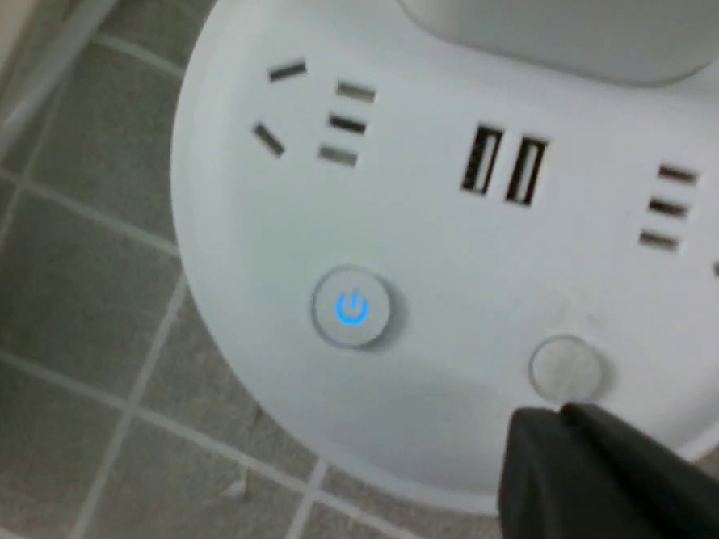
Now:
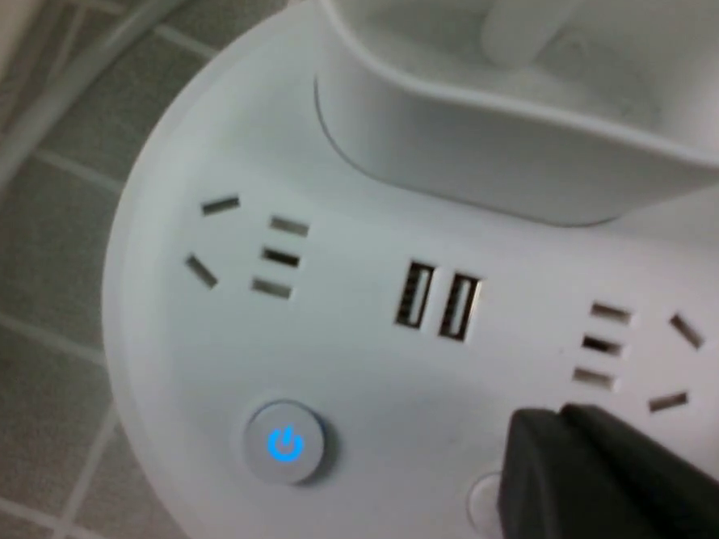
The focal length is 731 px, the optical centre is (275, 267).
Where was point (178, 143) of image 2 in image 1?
[244, 15]
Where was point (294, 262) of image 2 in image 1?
[360, 128]
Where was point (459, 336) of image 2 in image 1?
[526, 201]
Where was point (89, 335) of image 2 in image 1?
[153, 222]
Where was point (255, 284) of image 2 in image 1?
[322, 152]
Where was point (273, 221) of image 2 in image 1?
[339, 87]
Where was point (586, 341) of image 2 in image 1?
[653, 204]
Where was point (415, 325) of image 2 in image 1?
[482, 190]
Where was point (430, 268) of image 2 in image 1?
[497, 133]
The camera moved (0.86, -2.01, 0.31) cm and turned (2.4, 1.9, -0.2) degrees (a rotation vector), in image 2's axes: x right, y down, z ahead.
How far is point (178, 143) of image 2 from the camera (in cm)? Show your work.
In image 1: (244, 15)
Lens distortion: small
Corrected for the turn = (244, 15) rotated by (-2.4, -1.9, 0.2) degrees = (221, 48)
Parallax in y = 48 - 143 = -95 px
Pixels from centre = 48 - 267 = -219 px
Depth = (focal length × move down - pixels from centre × move ahead) / parallax = (731 × (-2.01) - (-219) × 0.31) / (-95) = (-1469.31 - (-67.89)) / (-95) = -1401.42 / (-95) = 14.8 cm
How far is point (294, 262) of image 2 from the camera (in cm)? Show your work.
In image 1: (360, 128)
Lens distortion: small
Corrected for the turn = (360, 128) rotated by (-2.4, -1.9, 0.2) degrees = (335, 160)
Parallax in y = 160 - 262 = -102 px
Pixels from centre = 160 - 267 = -107 px
Depth = (focal length × move down - pixels from centre × move ahead) / parallax = (731 × (-2.01) - (-107) × 0.31) / (-102) = (-1469.31 - (-33.17)) / (-102) = -1436.14 / (-102) = 14.1 cm
